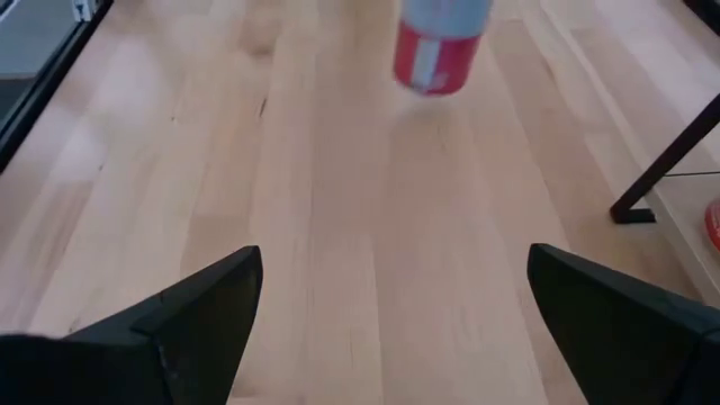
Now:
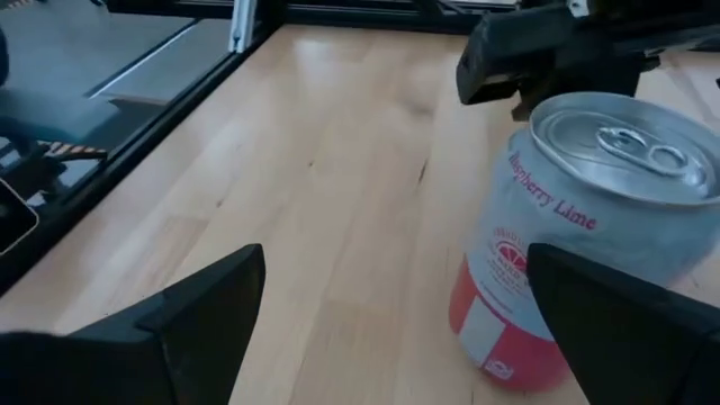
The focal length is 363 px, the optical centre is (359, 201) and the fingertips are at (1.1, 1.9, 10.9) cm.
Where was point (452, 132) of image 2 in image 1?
[288, 65]
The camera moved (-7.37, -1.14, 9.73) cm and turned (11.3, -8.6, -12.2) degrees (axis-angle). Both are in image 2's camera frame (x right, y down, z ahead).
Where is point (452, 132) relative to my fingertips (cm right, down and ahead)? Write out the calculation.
In image 1: (288, 65)
Lens distortion: small
With the camera's turn undone = (288, 65) rotated by (-11.3, 8.6, 12.2) degrees = (366, 137)
Shift in x = 366 − 452 = -86 px
Pixels from centre = 366 − 359 = 7 px
Depth = (focal length × move right − pixels from centre × move ahead) ÷ shift = (363 × (-7.37) − 7 × 9.73) ÷ (-86) = (-2675.31 − 68.11) ÷ (-86) = -2743.42 ÷ (-86) = 31.9 cm
Right of the camera ≈ 8.3 cm
Down from the camera ≈ -6.2 cm
Offset = (right, down, depth) − fingertips = (8.3, -6.2, 31.9) − (1.1, 1.9, 10.9) = (7.2, -8.1, 21.0) cm
Between the fingers? no
